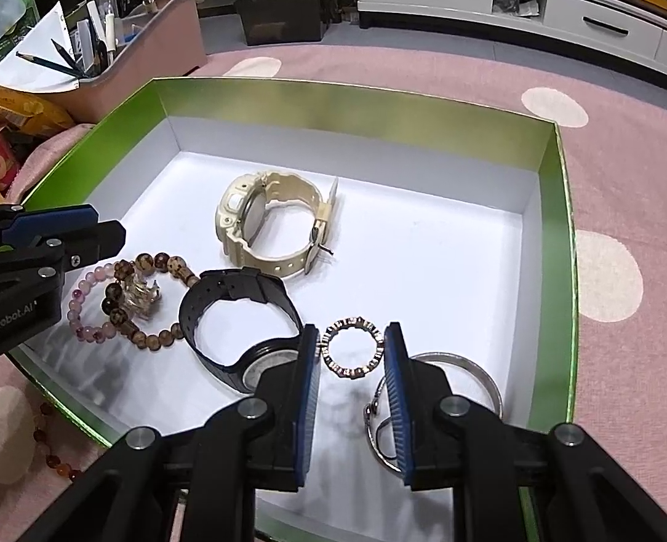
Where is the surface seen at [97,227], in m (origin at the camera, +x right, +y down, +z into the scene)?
(-0.112, -0.018, 0.154)

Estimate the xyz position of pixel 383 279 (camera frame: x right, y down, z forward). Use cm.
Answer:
(2.7, 0.5, 20.5)

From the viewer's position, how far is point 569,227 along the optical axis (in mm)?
124

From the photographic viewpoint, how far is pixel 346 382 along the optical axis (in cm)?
17.4

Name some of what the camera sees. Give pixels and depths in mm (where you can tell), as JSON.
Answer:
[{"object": "cream watch", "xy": [273, 224], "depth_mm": 235}, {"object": "small ring", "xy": [351, 349]}]

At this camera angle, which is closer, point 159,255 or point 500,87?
point 159,255

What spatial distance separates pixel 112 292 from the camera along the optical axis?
0.199m

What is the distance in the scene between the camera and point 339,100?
0.670 feet

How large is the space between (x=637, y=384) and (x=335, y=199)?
0.217 m

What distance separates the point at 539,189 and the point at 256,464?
0.192 metres

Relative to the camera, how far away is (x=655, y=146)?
0.852ft

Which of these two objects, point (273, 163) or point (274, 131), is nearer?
point (274, 131)

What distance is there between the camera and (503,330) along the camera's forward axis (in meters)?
0.179

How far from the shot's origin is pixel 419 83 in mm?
330

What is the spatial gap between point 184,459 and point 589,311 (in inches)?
8.21

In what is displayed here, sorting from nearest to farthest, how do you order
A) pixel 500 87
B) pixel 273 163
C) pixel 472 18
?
1. pixel 273 163
2. pixel 500 87
3. pixel 472 18

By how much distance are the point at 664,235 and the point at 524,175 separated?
13.8 cm

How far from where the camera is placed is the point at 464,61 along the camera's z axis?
35.2 centimetres
